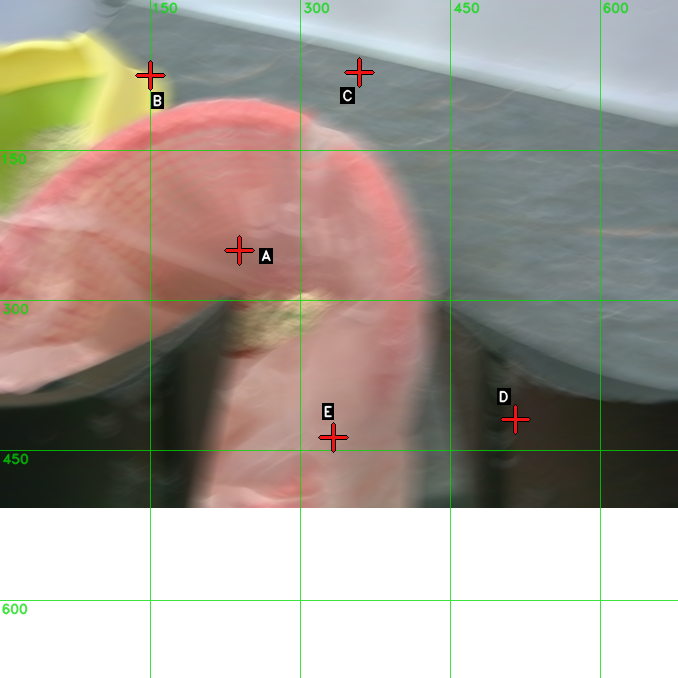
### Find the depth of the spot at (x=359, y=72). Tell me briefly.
I'd estimate 566mm.

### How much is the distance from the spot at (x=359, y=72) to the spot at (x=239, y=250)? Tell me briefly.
341mm or so.

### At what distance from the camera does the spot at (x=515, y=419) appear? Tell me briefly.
The spot at (x=515, y=419) sits about 82mm away.

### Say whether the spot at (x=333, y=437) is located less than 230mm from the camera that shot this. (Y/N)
Y

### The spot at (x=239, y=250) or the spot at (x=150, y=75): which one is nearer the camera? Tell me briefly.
The spot at (x=239, y=250) is in front.

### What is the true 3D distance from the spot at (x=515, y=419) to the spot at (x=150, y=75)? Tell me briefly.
Estimated: 555mm.

